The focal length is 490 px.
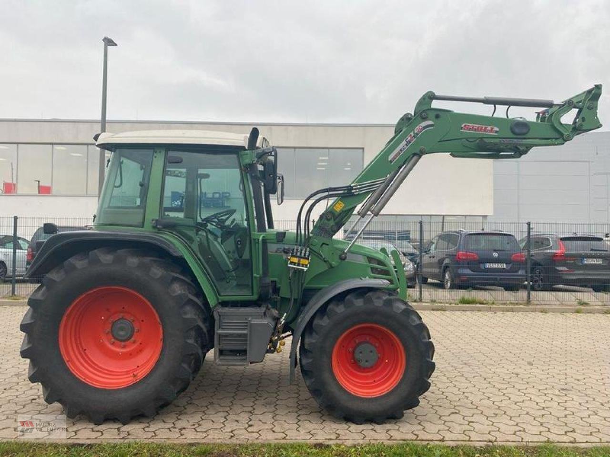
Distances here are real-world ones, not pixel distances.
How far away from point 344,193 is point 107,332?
8.67 ft

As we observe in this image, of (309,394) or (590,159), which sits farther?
(590,159)

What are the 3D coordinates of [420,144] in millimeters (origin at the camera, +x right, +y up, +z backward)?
(1174, 850, -4941)

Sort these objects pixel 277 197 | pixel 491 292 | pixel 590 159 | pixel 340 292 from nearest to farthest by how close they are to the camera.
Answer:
pixel 340 292
pixel 277 197
pixel 491 292
pixel 590 159

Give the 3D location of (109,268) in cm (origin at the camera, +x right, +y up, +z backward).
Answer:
(-172, -35, -429)

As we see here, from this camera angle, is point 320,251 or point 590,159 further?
point 590,159

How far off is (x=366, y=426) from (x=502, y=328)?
595 centimetres

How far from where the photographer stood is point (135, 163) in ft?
15.6

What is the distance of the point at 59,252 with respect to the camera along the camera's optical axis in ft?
14.9

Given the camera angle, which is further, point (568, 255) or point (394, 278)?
point (568, 255)

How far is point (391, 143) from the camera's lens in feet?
16.4

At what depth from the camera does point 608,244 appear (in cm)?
1252

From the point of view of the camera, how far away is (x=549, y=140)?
4988 mm

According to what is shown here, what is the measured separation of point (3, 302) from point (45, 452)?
9188 mm

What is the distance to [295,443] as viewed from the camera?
12.7ft

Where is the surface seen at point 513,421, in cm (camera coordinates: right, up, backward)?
(192, -177, -447)

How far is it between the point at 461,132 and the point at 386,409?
9.19 ft

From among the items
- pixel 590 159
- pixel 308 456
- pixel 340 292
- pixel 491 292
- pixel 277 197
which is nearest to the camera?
pixel 308 456

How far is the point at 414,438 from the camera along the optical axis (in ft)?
13.3

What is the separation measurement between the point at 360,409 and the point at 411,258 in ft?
30.5

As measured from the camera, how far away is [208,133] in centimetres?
480

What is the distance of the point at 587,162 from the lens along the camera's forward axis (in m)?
39.7

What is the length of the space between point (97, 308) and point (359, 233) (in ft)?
8.55
